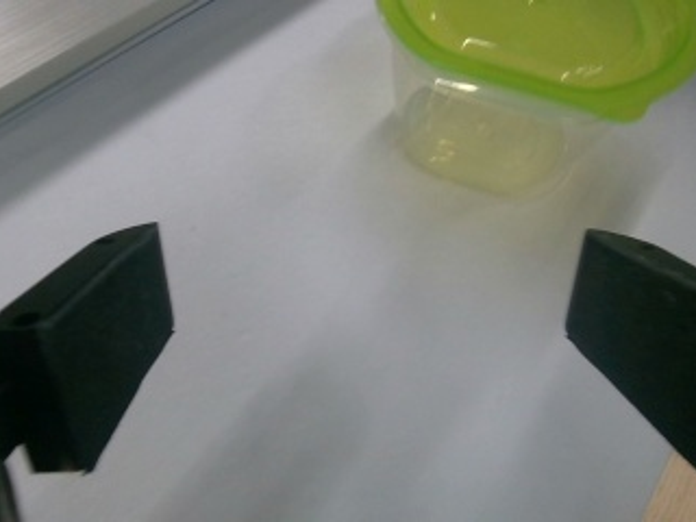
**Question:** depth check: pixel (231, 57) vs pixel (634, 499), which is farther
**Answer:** pixel (231, 57)

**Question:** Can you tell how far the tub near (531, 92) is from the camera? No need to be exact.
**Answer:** 133 mm

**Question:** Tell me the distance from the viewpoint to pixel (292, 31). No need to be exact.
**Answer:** 236 mm

